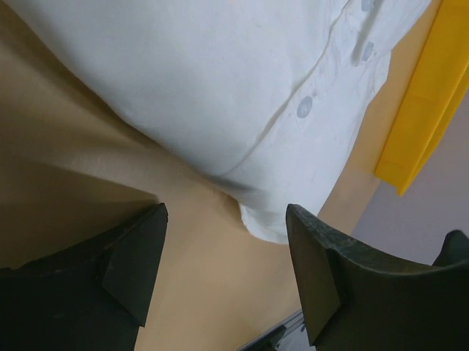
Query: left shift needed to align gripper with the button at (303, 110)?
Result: No.
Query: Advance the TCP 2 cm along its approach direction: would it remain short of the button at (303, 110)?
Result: Yes.
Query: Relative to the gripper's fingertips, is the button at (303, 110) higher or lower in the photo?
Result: Higher.
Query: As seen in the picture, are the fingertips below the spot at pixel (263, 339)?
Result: No.
